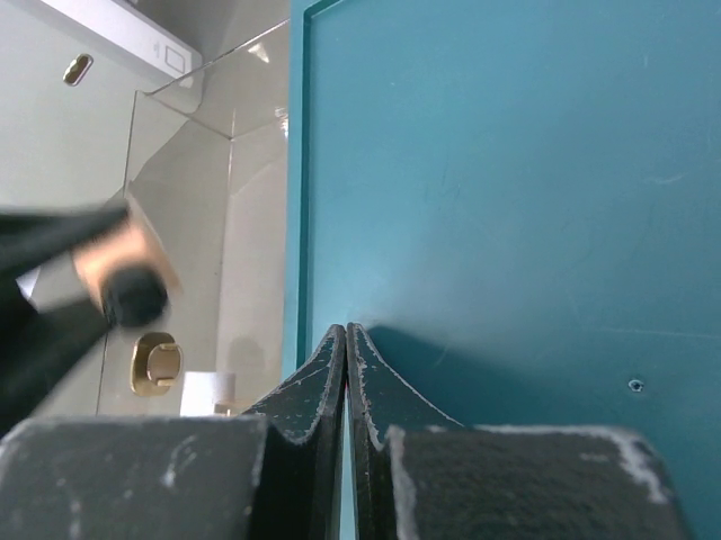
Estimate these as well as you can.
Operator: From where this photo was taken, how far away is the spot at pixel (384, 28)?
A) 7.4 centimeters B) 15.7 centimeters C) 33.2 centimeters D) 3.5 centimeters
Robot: B)
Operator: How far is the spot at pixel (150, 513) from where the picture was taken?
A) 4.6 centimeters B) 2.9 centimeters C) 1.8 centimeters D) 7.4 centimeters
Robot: B)
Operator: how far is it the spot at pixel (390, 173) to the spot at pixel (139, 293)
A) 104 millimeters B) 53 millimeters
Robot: A)
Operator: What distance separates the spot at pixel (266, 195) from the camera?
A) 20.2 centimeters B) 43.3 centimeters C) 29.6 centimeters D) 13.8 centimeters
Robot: C)
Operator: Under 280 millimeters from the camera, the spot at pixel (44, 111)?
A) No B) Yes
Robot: A)
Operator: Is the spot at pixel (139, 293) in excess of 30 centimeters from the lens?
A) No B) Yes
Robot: A)
